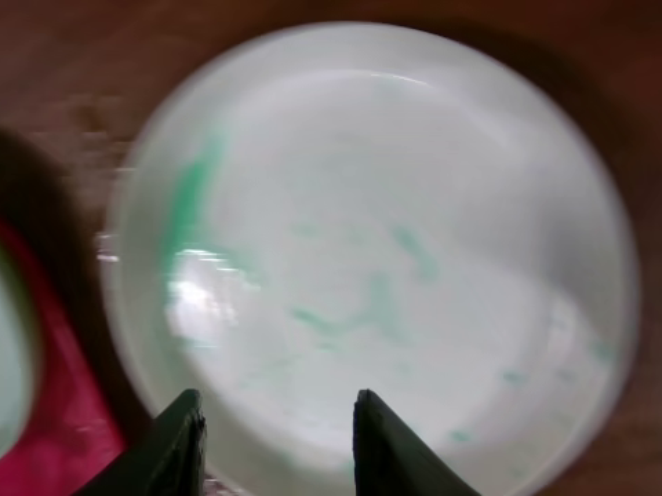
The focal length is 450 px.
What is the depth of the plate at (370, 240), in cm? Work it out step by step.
True span: about 19.8 cm
Edge pixels: (109, 259), (633, 259)
Span in the image = 633 - 109 = 524 px
Distance from the camera = focal length * true span / span in the image = 450 * 19.8 / 524 = 17.0 cm
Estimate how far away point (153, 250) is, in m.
0.199
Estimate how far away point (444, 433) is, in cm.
17.3
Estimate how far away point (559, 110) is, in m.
0.141
